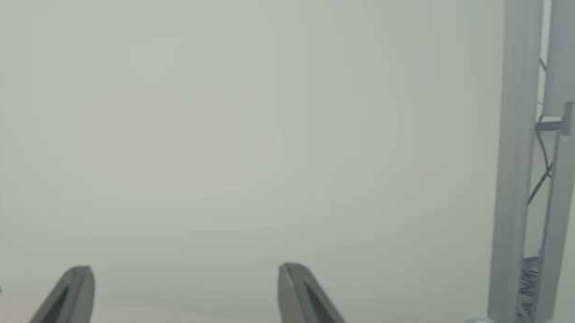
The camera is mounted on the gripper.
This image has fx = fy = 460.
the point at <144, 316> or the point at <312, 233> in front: The point at <144, 316>
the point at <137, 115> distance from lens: 0.693 metres
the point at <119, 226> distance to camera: 0.759 metres
